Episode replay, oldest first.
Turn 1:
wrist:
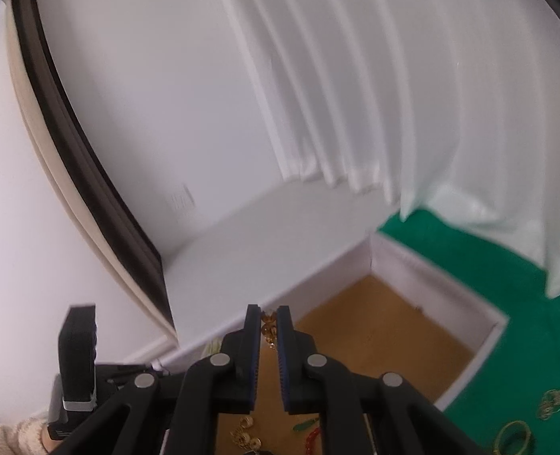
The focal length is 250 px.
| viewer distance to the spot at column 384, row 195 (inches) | 27.4 |
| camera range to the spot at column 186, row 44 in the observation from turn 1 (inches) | 26.9 |
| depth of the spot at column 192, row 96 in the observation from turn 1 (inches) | 30.5 |
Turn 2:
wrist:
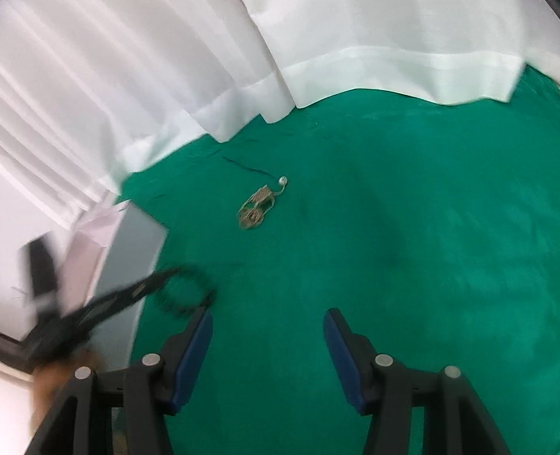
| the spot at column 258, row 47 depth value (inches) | 13.4 |
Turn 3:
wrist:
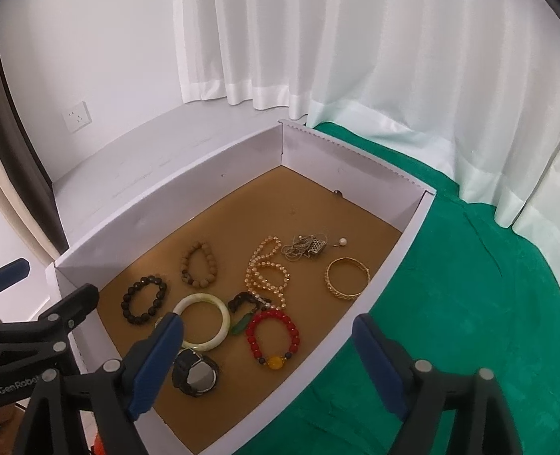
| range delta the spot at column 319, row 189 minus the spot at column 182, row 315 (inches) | 6.8 |
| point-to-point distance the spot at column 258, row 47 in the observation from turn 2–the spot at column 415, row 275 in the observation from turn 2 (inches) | 16.1 |
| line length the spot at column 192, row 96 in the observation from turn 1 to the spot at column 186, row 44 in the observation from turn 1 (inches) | 8.9 |
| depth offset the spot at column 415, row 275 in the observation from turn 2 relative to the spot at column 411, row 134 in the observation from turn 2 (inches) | -3.4 |
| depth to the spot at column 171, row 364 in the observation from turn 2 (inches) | 2.6 |
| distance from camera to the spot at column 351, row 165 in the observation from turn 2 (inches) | 12.2 |
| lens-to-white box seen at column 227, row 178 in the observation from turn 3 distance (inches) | 16.6 |
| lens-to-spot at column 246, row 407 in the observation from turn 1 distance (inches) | 2.5 |
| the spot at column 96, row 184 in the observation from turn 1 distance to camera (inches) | 23.8 |
